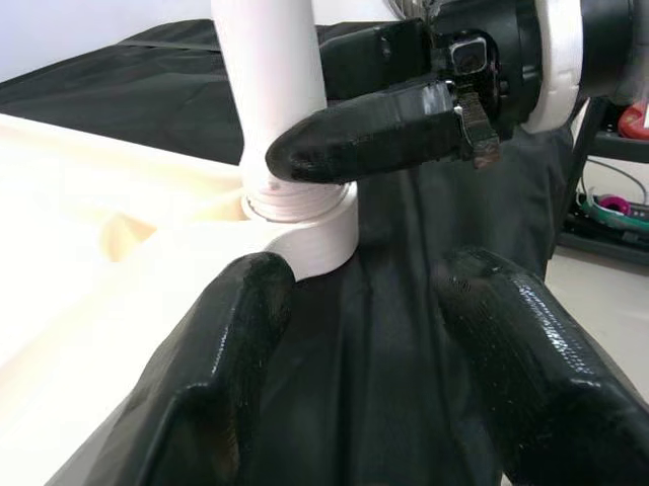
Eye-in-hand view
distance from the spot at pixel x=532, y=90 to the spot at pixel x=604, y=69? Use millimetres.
Approx. 23 millimetres
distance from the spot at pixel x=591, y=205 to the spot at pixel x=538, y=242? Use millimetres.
Approx. 914 millimetres
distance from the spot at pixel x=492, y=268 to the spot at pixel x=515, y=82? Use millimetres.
Approx. 82 millimetres
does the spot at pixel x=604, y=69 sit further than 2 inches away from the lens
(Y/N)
Y
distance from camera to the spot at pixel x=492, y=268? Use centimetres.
Approx. 7.7 centimetres
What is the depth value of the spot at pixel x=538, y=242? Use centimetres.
Approx. 22.3 centimetres
